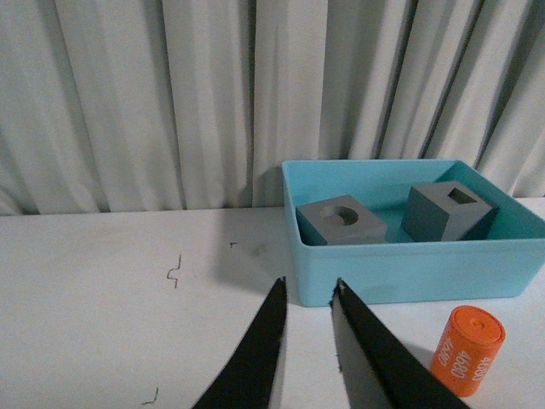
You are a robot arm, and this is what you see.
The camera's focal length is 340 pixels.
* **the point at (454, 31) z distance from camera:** 491 millimeters
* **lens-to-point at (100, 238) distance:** 553 millimeters
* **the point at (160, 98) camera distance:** 506 millimeters
